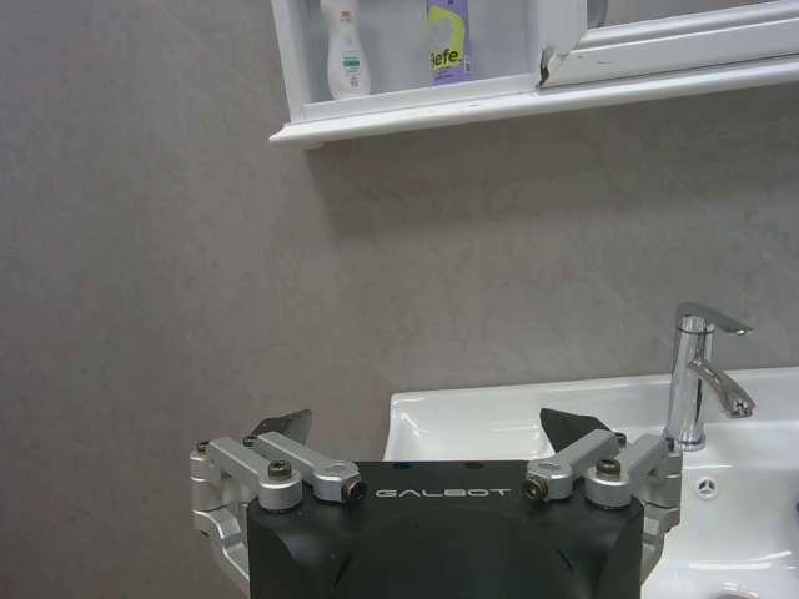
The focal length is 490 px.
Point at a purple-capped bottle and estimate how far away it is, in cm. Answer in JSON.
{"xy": [451, 65], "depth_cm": 53.1}
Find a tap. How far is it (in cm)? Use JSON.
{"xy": [694, 373], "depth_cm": 59.3}
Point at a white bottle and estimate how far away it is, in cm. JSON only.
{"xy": [347, 75], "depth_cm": 55.6}
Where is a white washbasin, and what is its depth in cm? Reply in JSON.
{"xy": [733, 548], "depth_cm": 59.0}
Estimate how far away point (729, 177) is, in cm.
61.4
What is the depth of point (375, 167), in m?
0.654
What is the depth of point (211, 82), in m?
0.647
